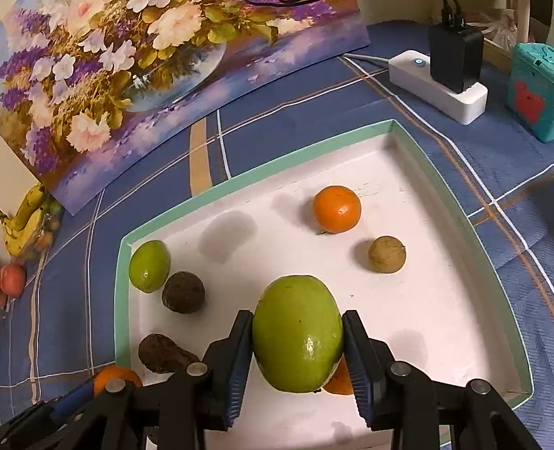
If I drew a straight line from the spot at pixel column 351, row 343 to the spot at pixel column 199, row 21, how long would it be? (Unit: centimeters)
38.6 cm

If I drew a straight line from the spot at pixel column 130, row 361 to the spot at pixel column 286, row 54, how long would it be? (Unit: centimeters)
40.8 cm

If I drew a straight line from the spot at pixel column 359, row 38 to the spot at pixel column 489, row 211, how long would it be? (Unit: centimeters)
31.0 cm

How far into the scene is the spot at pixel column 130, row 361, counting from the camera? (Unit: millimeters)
203 mm

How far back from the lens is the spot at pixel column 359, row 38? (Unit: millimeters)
324 mm

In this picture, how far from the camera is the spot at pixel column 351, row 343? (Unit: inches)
3.6 in

